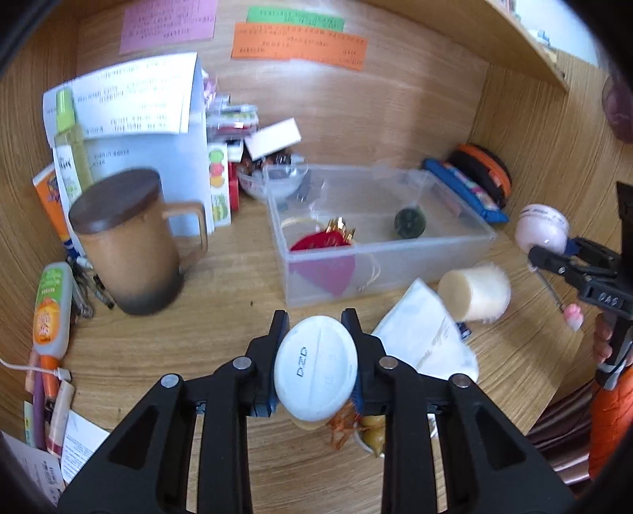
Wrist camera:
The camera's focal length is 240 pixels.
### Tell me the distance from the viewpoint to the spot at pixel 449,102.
384 mm

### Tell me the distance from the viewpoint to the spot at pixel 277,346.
89 mm

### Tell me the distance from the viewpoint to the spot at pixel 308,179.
307 mm

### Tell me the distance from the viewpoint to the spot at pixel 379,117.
383 mm

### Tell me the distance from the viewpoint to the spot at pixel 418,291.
192 mm

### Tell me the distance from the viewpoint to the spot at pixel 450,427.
53 mm

